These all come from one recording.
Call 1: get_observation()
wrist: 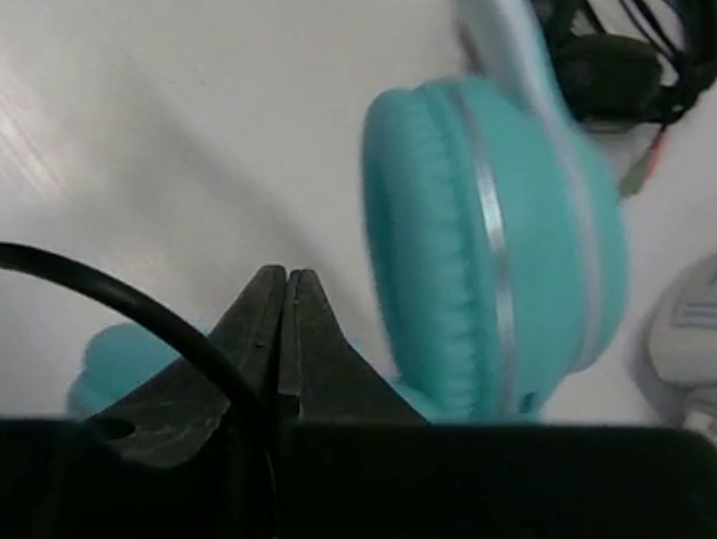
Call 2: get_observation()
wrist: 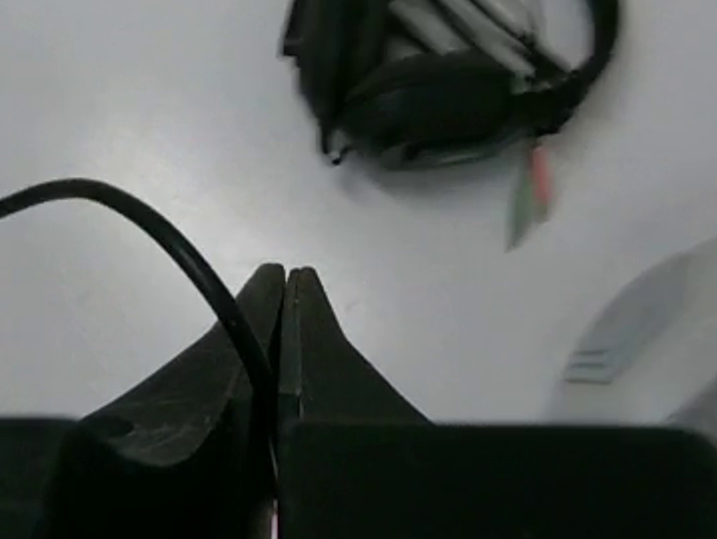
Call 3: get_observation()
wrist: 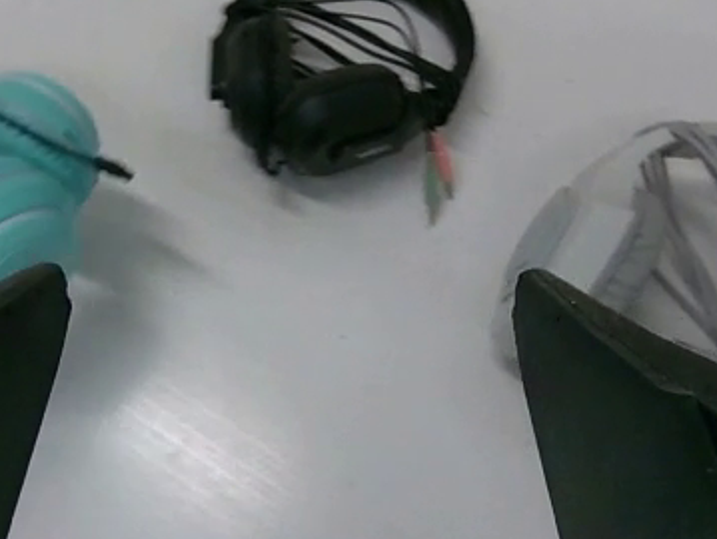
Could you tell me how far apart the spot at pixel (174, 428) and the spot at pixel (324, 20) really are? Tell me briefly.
26.8 centimetres
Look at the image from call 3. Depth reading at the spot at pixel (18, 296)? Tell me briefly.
Roughly 12.4 centimetres from the viewpoint.
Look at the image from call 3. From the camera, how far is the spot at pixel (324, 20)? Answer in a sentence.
That's 49.7 centimetres.
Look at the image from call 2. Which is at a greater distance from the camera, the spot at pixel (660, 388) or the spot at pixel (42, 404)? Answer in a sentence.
The farther one is the spot at pixel (42, 404).
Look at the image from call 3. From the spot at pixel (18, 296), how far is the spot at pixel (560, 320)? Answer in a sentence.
It comes to 8.6 centimetres.
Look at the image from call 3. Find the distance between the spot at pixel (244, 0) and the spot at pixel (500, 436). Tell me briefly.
31.6 centimetres
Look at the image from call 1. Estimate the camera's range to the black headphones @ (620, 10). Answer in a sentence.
I'd estimate 47.5 centimetres.
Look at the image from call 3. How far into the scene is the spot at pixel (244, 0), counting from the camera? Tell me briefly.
Roughly 50.6 centimetres.
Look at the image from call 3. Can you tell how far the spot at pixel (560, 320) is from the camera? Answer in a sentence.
That's 12.5 centimetres.
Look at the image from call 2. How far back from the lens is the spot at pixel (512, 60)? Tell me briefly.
Estimated at 42.5 centimetres.
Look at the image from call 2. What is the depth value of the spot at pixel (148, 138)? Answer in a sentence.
I'd say 45.4 centimetres.
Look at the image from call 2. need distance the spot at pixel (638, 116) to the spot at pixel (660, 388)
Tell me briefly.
approx 18.1 centimetres
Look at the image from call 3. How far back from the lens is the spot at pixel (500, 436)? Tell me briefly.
Approximately 44.9 centimetres.
